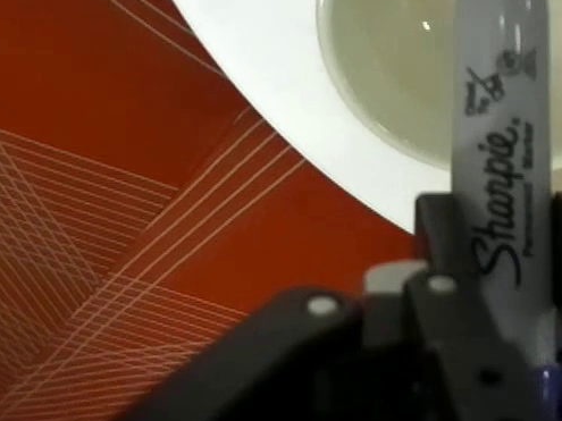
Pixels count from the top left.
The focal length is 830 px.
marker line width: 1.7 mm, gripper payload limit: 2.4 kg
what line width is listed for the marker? The marker's listed line width is 1.7 mm.
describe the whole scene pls A black gripper is holding a gray Sharpie permanent marker upright in the frame. Behind it is a white, round-edged dish with a paler cream center, sitting on a red-orange surface patterned with thin, light crossing lines.
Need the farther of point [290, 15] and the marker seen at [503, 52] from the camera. Point [290, 15]
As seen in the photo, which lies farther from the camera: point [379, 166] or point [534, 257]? Point [379, 166]
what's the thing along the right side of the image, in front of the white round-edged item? It's a Sharpie permanent marker with a gray barrel.
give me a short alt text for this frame A black gripper holds a Sharpie marker near a white dish on a red surface with pale lines.
